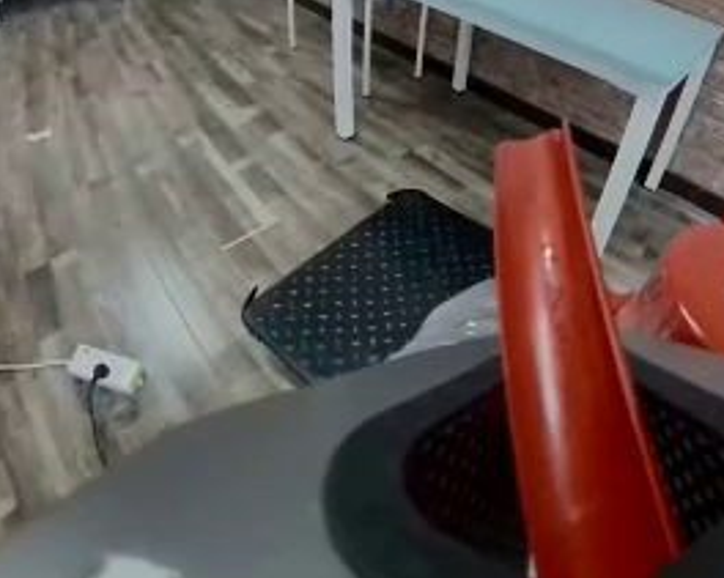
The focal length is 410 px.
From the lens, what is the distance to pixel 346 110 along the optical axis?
1558mm

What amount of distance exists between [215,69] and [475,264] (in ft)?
5.813

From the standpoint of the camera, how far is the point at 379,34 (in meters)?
2.184

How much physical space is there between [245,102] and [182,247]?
833 mm

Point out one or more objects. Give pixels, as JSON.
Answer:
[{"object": "red plastic handle", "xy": [569, 384]}]

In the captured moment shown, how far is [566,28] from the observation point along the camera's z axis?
67.9 cm

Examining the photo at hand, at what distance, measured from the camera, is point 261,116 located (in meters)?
1.765

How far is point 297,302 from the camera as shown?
1012mm

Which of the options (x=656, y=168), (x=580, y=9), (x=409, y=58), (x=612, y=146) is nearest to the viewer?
(x=580, y=9)

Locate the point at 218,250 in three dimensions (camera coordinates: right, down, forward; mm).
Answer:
(-427, -96, 1338)

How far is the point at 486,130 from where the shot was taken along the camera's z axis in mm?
1669

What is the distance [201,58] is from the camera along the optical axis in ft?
6.933

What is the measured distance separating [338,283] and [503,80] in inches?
52.00

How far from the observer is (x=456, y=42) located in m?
1.768

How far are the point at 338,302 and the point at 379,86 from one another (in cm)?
134.9

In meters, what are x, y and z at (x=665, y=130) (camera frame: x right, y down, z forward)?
(1.123, -0.550, 1.198)

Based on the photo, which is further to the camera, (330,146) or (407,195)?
(330,146)

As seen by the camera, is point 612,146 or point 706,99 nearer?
point 706,99
